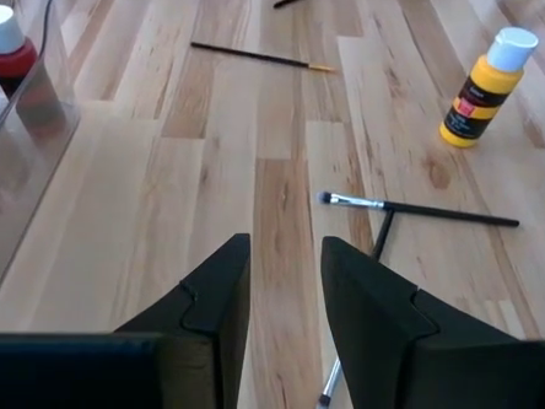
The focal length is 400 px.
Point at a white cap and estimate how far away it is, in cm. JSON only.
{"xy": [512, 48], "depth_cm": 28.0}
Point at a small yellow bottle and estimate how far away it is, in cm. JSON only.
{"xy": [495, 75], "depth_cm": 29.6}
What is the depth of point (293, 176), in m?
0.324
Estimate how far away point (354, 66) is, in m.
0.418
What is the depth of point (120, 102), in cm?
36.9
